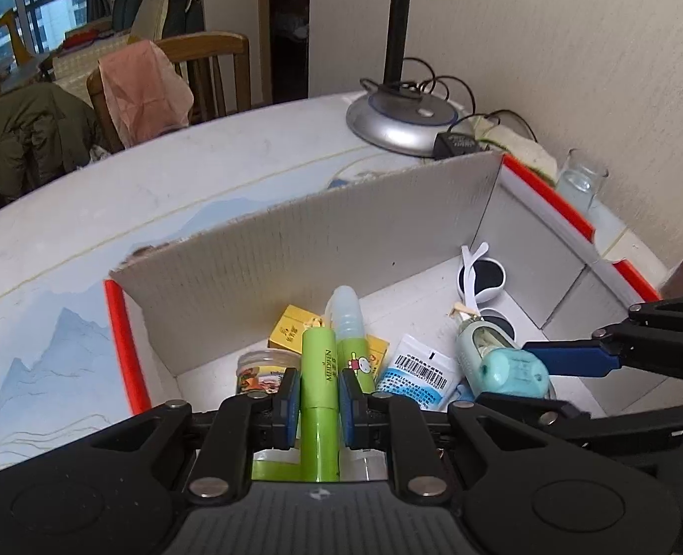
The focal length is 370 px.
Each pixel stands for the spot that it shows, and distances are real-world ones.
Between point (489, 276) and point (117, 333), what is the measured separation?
271mm

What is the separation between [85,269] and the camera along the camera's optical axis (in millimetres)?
298

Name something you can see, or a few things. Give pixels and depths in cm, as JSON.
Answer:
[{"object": "white cardboard box", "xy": [302, 251], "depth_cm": 22.4}, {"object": "green tube", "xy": [318, 380], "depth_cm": 14.8}, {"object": "small jar", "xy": [265, 370], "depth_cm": 20.2}]

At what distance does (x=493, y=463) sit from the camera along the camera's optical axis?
6.4cm

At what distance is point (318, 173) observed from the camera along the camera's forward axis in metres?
0.41

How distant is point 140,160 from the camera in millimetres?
420

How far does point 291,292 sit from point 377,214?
7.6cm

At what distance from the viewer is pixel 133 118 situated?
2.718 feet

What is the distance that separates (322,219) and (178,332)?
0.11 m

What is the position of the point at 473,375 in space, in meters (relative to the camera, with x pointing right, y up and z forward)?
(0.078, -0.057, 0.205)

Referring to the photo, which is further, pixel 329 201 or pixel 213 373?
pixel 213 373

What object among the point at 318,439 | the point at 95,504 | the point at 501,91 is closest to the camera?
the point at 95,504

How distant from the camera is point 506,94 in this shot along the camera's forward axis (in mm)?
557

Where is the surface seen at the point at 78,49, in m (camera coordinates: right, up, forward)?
(-1.686, 1.524, 1.630)

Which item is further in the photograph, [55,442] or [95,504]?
[55,442]

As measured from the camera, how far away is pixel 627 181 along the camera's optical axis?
434 mm

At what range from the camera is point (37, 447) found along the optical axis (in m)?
0.18

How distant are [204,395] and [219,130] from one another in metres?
0.38
